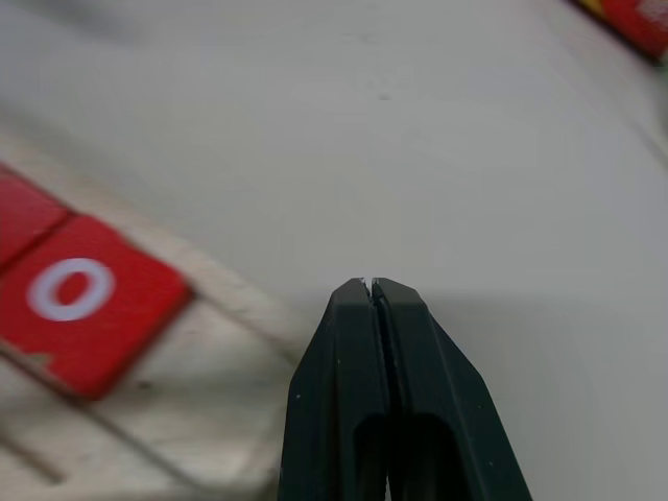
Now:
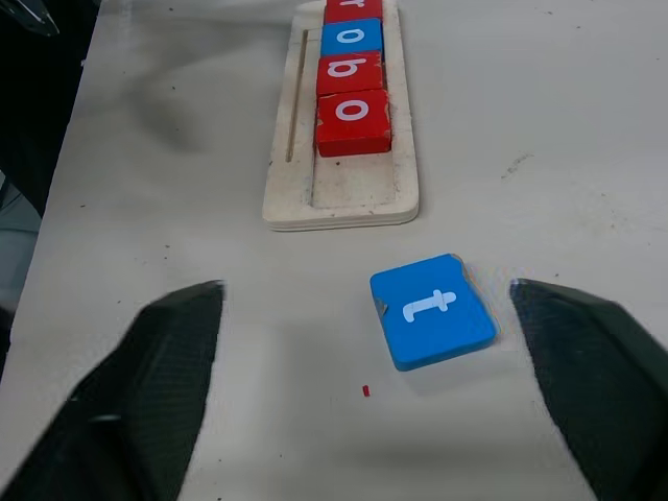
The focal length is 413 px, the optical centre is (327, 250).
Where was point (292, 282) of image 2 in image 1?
out of view
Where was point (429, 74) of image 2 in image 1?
[191, 177]
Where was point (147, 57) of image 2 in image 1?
out of view
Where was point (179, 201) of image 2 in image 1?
out of view
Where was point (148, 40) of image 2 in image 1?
out of view
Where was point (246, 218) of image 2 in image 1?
out of view
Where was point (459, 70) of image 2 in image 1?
[242, 179]
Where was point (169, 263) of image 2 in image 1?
out of view
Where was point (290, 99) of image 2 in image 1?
out of view
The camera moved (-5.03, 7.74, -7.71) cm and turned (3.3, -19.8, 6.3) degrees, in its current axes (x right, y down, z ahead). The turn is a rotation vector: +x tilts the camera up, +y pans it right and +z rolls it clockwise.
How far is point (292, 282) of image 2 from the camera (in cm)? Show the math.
Same point in image 1: out of view, so can't triangulate
Estimated depth ≈ 15.0 cm
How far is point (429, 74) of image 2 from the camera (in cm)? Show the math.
Same point in image 1: (191, 177)
Lens distortion: small
Without the rotation = (191, 177) rotated by (-3.3, 19.8, -6.3) degrees = (333, 211)
Disparity in y = 211 - 74 = 137 px
Pixels from centre = 211 - 250 = -39 px
Depth = (focal length * move down - pixels from centre * move ahead) / disparity = (413 * 7.74 - (-39) * (-7.71)) / 137 = (3196.62 - 300.69) / 137 = 2895.93 / 137 = 21.1 cm
